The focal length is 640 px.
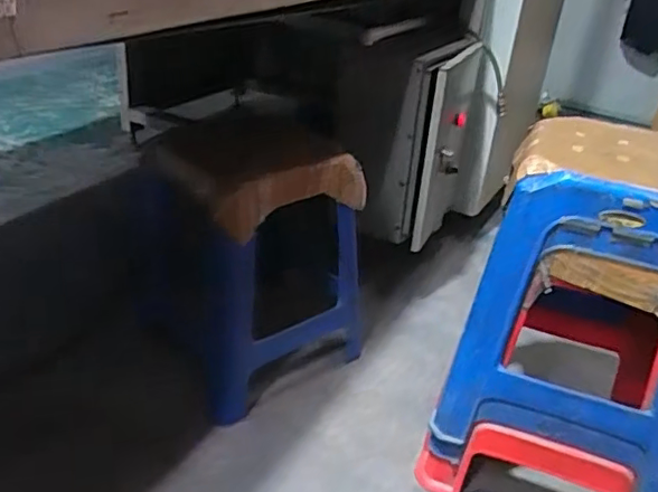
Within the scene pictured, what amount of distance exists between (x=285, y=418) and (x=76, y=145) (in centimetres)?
124.1

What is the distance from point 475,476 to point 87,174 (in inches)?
50.06

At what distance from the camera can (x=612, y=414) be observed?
2.646 ft

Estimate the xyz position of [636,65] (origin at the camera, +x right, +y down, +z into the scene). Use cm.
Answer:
(108.5, -63.8, 226.9)

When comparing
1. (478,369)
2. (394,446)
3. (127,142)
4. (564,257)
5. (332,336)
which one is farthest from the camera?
(127,142)

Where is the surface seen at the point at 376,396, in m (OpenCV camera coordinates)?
(0.082, 0.261, 1.113)

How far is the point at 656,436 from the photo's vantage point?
2.592 feet

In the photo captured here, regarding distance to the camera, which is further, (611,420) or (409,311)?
(409,311)

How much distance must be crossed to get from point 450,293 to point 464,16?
57.2 centimetres

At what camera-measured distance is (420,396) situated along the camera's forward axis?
112.2 centimetres

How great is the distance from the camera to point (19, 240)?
1.399 metres

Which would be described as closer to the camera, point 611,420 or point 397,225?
point 611,420

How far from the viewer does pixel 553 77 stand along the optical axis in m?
2.571

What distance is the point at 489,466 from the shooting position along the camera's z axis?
979 mm

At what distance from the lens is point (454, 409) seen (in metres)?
0.894

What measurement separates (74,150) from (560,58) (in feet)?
5.997

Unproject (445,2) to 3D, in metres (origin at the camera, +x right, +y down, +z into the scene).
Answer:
(0.241, -0.501, 1.321)

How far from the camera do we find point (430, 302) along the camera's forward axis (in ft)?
4.397

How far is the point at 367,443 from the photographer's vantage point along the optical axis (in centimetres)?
102.0

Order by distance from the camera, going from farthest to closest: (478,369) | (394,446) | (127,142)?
(127,142) → (394,446) → (478,369)

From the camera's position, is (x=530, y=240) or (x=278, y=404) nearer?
(x=530, y=240)

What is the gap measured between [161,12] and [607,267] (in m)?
0.559

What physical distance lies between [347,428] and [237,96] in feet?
5.030
